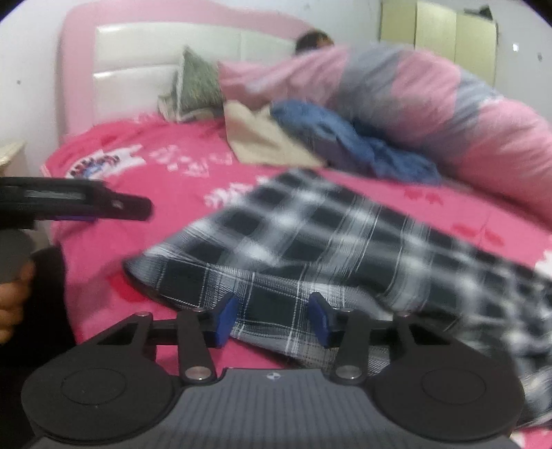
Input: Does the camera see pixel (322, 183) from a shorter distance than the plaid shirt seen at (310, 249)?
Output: no
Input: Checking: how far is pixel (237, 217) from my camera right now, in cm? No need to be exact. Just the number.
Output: 25
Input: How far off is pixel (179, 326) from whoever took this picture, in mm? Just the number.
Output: 81
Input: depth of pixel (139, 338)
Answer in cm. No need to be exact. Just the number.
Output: 7
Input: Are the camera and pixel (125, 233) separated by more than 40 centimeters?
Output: no
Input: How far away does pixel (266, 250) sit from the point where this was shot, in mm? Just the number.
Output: 216
